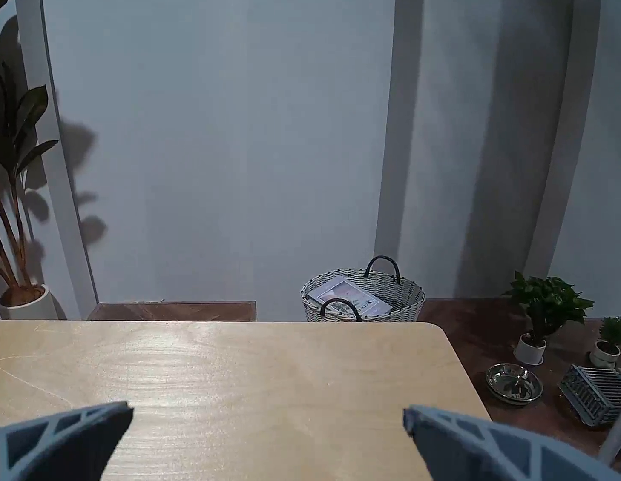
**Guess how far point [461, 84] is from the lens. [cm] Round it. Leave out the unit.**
171

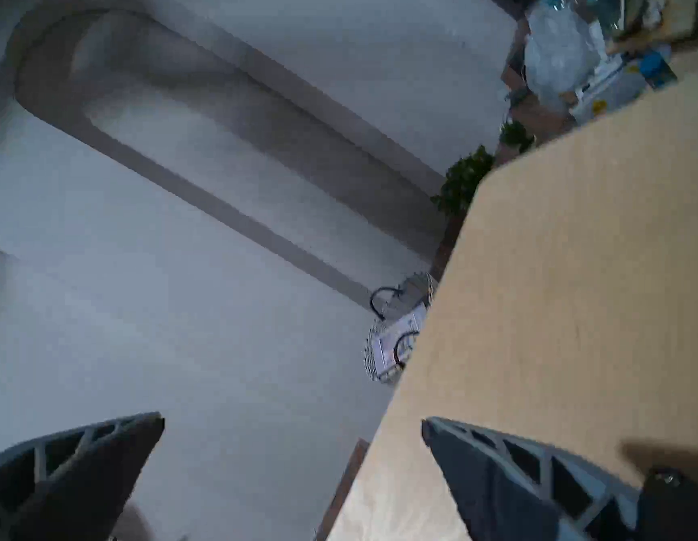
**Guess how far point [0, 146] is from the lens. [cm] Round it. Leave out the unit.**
119

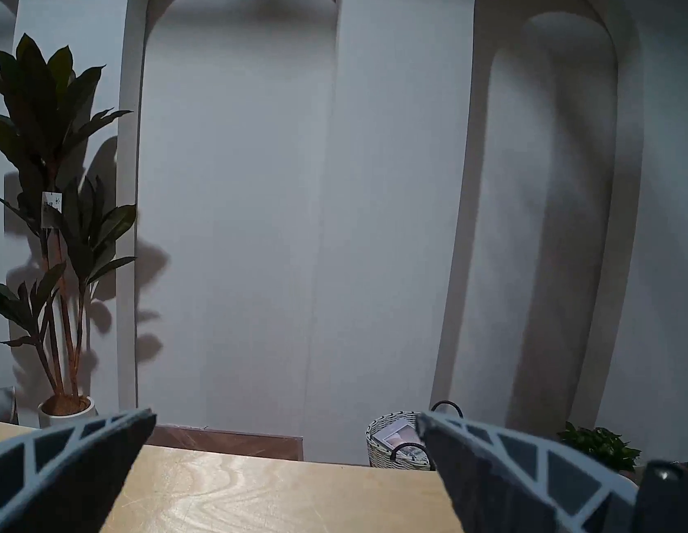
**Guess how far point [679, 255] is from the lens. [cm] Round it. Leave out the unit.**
167

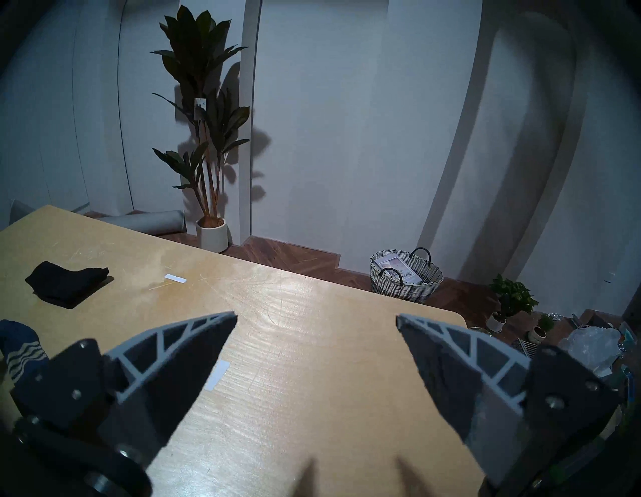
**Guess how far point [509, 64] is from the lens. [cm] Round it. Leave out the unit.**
115

